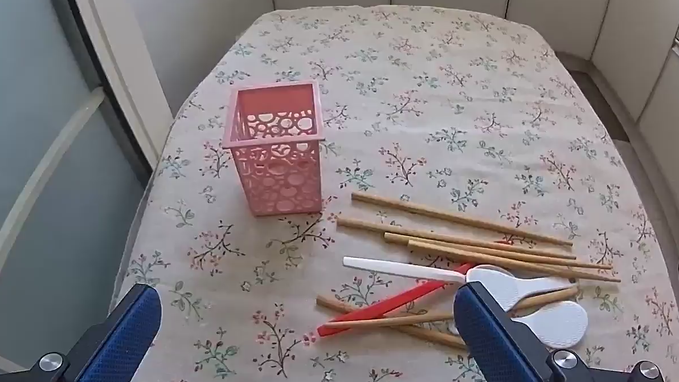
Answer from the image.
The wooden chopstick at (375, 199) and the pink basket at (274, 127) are 12.1 centimetres apart.
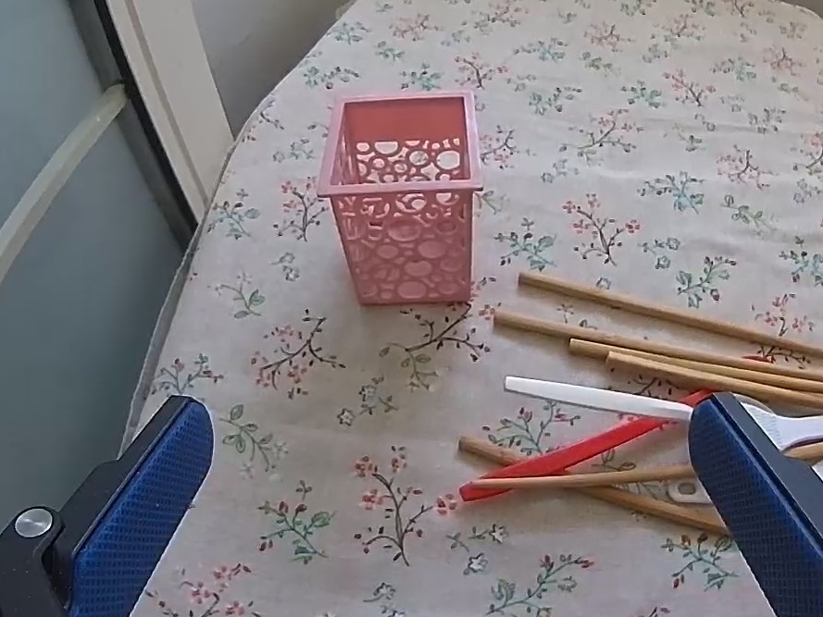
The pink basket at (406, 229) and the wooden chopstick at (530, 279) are 9.6 centimetres apart.
